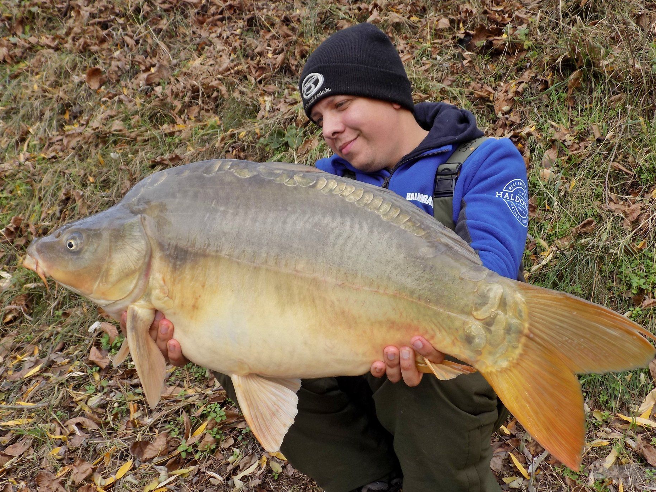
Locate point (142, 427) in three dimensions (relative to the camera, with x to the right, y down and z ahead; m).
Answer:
(-0.93, 0.91, 2.69)

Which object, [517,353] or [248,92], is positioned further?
[248,92]

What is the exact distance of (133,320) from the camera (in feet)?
4.96

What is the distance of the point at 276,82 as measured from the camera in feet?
14.0

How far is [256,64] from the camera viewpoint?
437cm

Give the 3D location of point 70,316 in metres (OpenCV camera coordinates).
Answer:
(-1.61, 0.44, 3.38)

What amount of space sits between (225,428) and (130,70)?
3.55 metres

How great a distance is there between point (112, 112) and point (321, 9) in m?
1.91

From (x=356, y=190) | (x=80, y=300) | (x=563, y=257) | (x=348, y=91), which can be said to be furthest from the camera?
(x=80, y=300)

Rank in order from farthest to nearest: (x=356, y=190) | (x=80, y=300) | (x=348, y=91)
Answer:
1. (x=80, y=300)
2. (x=348, y=91)
3. (x=356, y=190)

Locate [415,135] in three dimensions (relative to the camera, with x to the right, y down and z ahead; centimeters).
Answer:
(36, -45, 220)

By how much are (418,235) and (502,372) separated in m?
0.39

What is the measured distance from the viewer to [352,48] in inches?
84.0

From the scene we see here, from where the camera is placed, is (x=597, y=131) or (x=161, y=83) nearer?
(x=597, y=131)

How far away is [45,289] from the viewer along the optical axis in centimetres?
357

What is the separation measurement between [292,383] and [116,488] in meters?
1.37

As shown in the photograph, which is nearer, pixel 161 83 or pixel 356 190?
pixel 356 190

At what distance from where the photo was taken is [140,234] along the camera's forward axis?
1513mm

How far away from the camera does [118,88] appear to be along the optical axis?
478 centimetres

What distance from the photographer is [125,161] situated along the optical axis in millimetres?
4091

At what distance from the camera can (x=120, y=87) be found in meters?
4.78

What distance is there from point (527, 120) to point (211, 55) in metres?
2.71

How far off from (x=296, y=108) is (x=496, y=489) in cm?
281
